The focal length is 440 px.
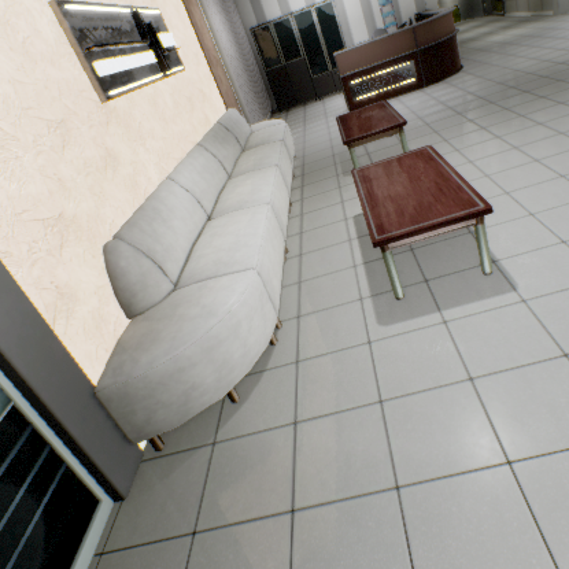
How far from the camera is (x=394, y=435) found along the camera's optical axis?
2.27 metres

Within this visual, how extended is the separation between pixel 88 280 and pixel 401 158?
2832 mm

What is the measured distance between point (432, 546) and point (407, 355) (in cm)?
106

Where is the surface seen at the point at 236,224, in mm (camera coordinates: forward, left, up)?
(3738, 397, 529)

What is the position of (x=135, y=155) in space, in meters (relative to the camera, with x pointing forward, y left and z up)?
(3.75, 1.26, 1.11)

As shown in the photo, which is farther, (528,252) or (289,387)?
(528,252)

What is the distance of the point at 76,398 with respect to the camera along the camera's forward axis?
2423mm

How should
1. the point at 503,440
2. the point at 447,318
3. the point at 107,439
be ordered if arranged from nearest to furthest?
1. the point at 503,440
2. the point at 107,439
3. the point at 447,318

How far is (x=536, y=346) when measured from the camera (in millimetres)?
2363

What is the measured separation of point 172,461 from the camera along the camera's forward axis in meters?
2.71

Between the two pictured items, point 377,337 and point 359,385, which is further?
point 377,337

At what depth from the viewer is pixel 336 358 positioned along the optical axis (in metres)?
2.89

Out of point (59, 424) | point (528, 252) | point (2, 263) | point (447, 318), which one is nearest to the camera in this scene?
point (2, 263)

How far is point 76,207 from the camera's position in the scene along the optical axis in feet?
9.30

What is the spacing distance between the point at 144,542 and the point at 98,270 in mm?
1539

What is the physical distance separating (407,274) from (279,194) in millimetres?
1793

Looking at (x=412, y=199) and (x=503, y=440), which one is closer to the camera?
(x=503, y=440)

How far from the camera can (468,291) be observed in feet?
9.63

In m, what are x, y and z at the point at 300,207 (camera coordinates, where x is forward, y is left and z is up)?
(5.31, -0.22, 0.96)

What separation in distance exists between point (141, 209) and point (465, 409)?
258 centimetres

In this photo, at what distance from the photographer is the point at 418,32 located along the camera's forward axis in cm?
787

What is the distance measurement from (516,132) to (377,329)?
11.7 feet

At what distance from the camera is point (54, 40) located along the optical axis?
3.04 meters
